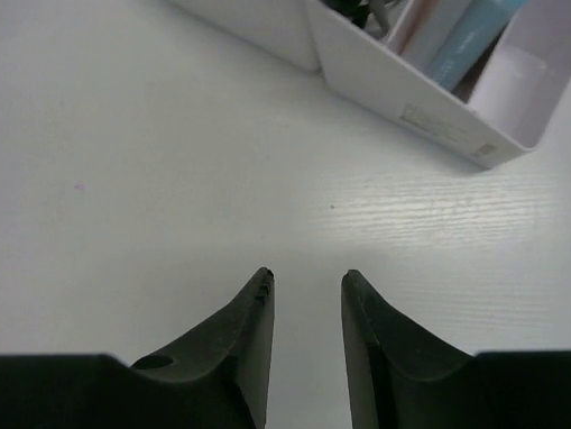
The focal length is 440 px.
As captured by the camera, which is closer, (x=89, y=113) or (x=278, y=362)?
(x=278, y=362)

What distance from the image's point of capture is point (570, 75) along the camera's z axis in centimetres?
24.0

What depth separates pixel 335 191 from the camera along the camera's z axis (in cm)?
32.2

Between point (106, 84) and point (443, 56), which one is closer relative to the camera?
point (443, 56)

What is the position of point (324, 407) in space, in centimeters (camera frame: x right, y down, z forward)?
(2.8, 13.7, 31.4)

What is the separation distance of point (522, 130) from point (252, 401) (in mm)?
268

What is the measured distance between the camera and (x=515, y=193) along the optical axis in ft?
0.992

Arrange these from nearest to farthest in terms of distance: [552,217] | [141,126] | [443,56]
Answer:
1. [443,56]
2. [552,217]
3. [141,126]

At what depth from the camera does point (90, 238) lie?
13.77 inches

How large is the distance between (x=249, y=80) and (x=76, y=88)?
0.462ft

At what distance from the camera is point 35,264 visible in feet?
1.166

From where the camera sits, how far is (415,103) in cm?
25.6

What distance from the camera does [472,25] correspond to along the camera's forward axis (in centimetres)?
22.5

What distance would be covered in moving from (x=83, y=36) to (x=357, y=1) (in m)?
0.248

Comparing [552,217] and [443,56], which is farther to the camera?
[552,217]

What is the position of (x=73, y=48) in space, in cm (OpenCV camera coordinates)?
(-17.0, -13.4, 36.2)

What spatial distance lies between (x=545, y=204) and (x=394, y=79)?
15.4cm

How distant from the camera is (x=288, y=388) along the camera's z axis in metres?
0.319

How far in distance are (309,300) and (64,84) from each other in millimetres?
259

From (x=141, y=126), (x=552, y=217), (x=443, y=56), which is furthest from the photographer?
(x=141, y=126)

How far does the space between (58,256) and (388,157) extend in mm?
264

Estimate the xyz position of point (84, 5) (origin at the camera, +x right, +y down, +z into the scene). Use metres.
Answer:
(-0.162, -0.170, 0.363)

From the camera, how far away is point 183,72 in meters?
0.347
